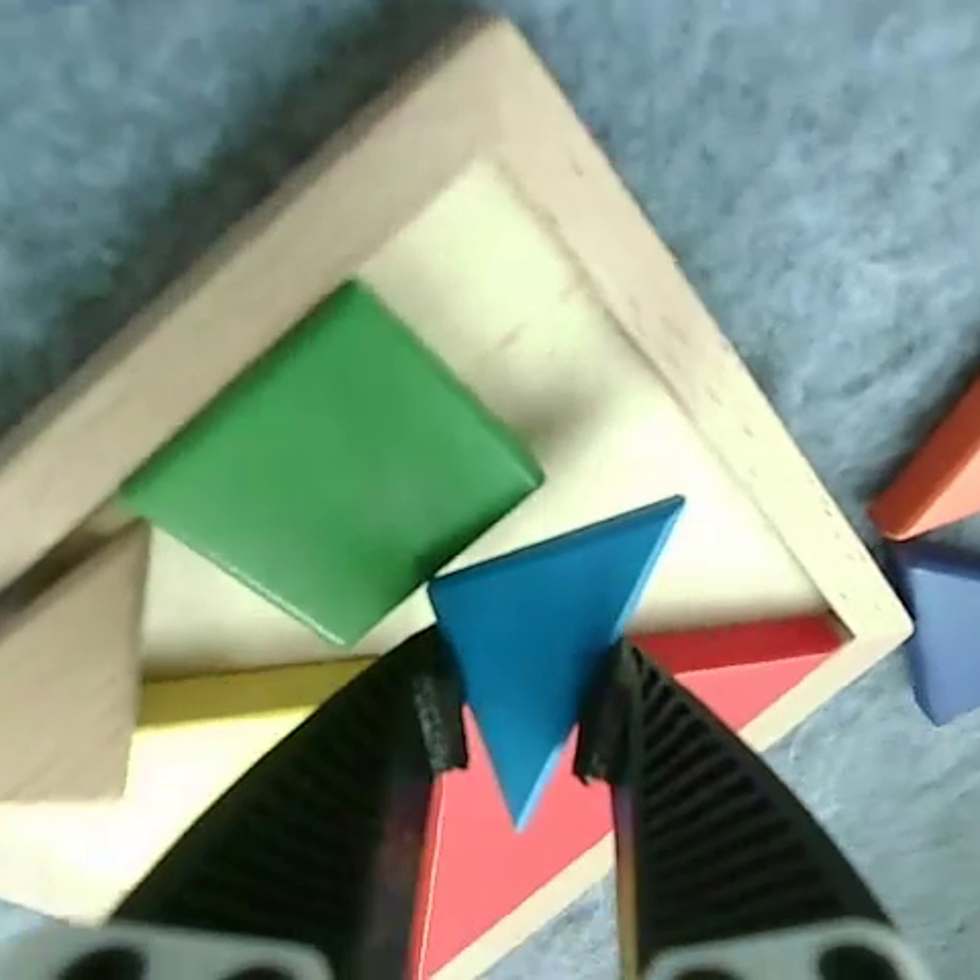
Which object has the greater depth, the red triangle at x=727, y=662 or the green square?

the red triangle

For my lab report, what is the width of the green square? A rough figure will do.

33 mm

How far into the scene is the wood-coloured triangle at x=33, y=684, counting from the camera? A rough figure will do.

99 mm

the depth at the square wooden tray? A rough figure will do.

112 mm

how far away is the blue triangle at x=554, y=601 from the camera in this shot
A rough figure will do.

110 mm

